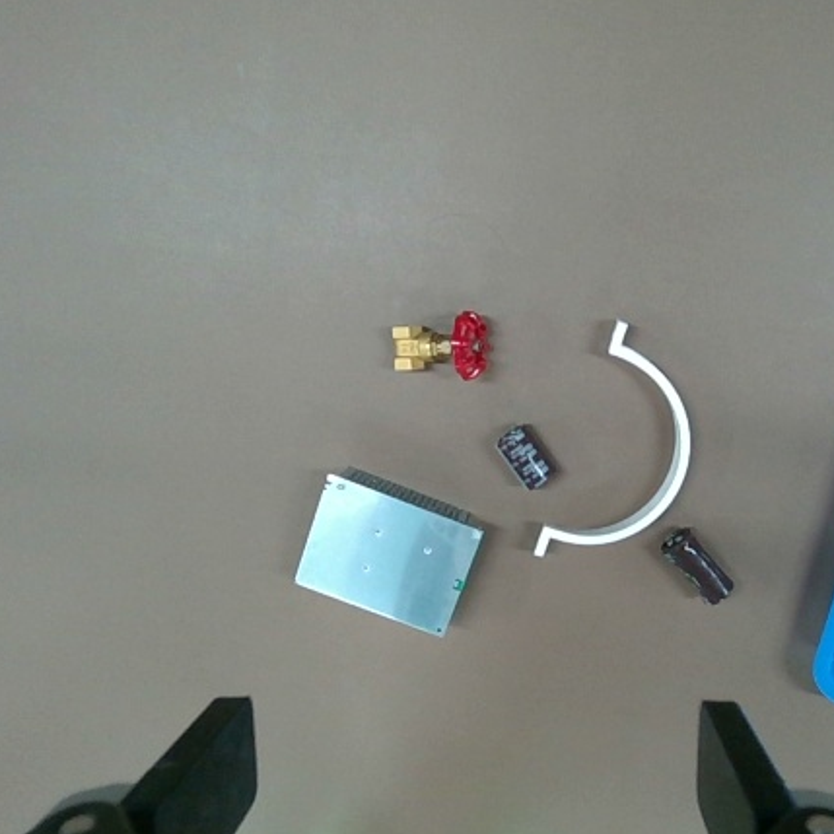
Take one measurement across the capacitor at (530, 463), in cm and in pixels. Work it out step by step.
Real size ≈ 5.4 cm
Opposite edges: (507, 428), (545, 485)
Size in pixels = sqrt((545 - 507)^2 + (485 - 428)^2) = 69 px
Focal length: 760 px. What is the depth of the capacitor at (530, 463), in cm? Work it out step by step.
Depth = focal length * real size / size in pixels = 760 * 5.4 / 69 = 59.5 cm
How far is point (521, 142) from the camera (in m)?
0.57
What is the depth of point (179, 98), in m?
0.57
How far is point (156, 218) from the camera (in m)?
0.59
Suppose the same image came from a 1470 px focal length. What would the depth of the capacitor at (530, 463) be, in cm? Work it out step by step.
Depth = focal length * real size / size in pixels = 1470 * 5.4 / 69 = 115.0 cm
